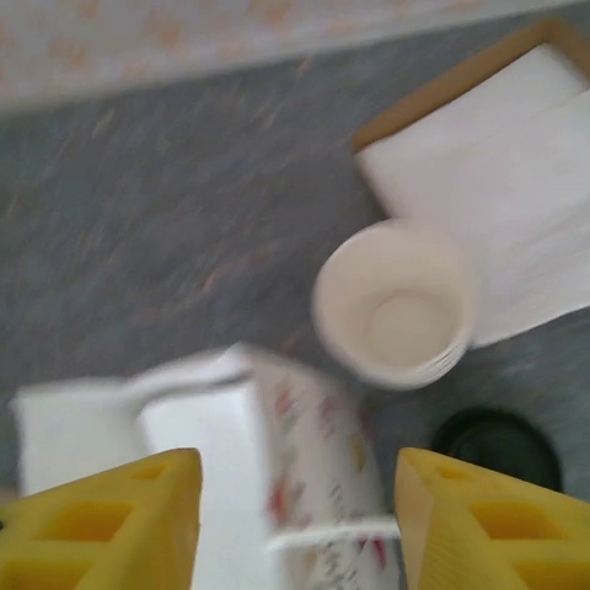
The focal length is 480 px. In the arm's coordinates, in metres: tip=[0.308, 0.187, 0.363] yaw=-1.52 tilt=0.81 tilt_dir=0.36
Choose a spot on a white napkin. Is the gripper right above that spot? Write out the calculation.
White napkin: pixel (562, 202)
Going straight down, the gripper lands at: (426, 450)
Offset right in the image ~ 0.129 m
Offset up in the image ~ 0.199 m
Image right, in the arm's axes = (cos(yaw), sin(yaw)) = (cos(-1.52), sin(-1.52)) = (0.051, -0.999)
Image up, in the arm's axes = (-sin(yaw), cos(yaw)) = (0.999, 0.051)
Move = offset right * image right + offset up * image up = 0.129 * (0.051, -0.999) + 0.199 * (0.999, 0.051) = (0.205, -0.119) m
Goal = tip + move = (0.308, 0.187) + (0.205, -0.119) = (0.513, 0.068) m
Length of the move = sqrt(0.205**2 + (-0.119)**2) = 0.237 m
Lined up (within 0.02 m)? 0.237 >= 0.02, so no
